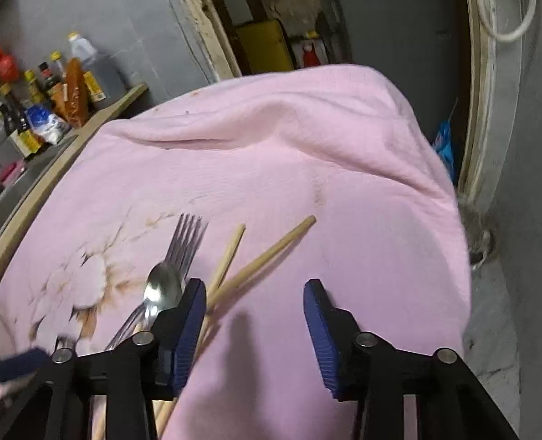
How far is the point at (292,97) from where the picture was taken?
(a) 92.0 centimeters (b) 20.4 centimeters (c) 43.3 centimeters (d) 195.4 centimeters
b
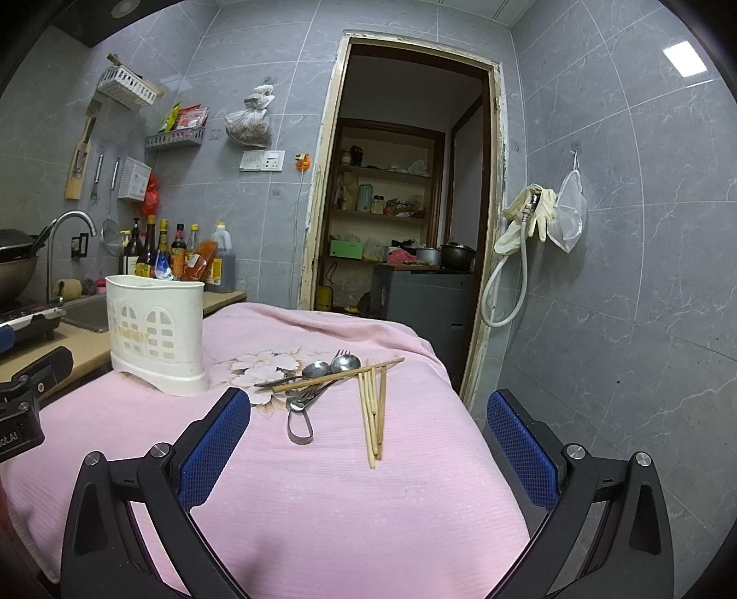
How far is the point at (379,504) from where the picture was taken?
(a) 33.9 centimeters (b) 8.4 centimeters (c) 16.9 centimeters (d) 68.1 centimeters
c
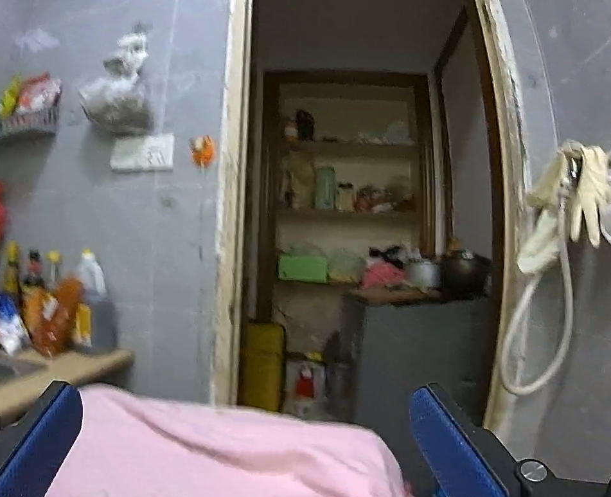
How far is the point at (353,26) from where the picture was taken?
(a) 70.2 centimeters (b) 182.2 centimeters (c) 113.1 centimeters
b
